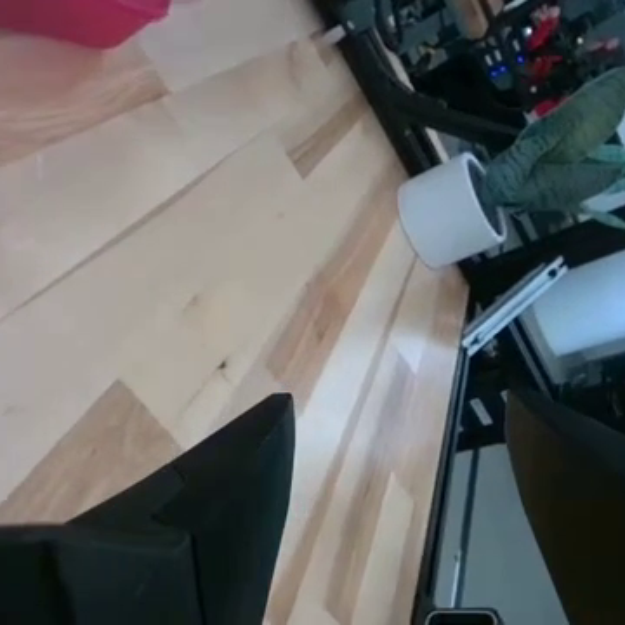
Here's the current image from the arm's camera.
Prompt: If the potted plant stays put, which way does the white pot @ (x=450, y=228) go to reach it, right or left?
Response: Right.

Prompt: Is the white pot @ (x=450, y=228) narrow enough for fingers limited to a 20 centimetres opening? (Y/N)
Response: Y.

